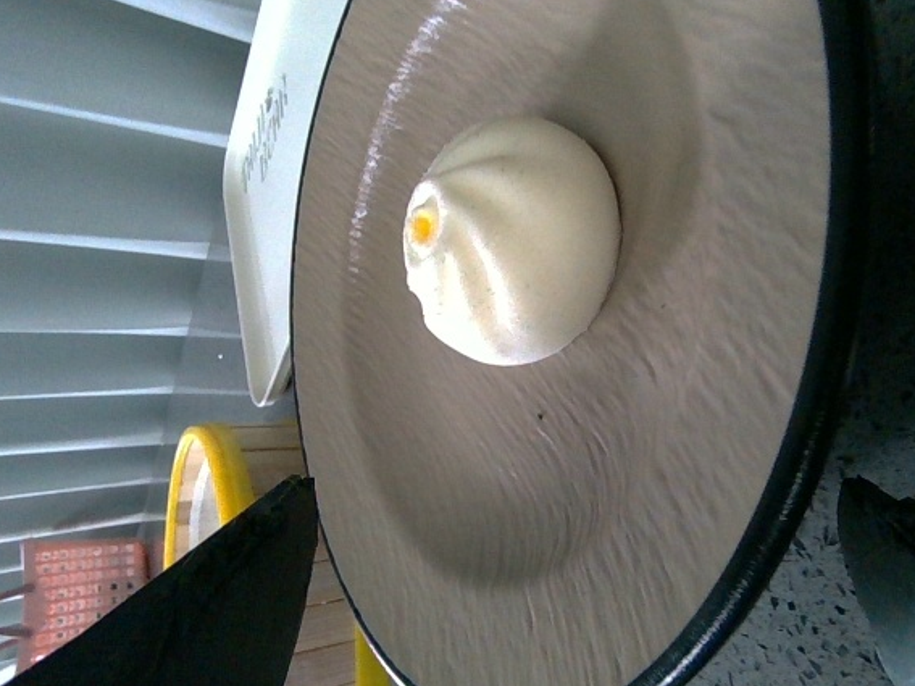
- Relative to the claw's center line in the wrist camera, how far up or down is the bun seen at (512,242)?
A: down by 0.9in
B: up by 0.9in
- B
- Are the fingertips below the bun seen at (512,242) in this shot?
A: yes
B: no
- A
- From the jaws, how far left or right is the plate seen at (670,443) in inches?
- right by 0.8in
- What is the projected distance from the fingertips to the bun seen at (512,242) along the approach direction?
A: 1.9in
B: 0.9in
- A
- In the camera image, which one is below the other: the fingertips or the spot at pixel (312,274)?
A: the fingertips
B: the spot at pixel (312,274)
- A
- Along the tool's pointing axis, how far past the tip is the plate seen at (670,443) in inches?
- 0.5in
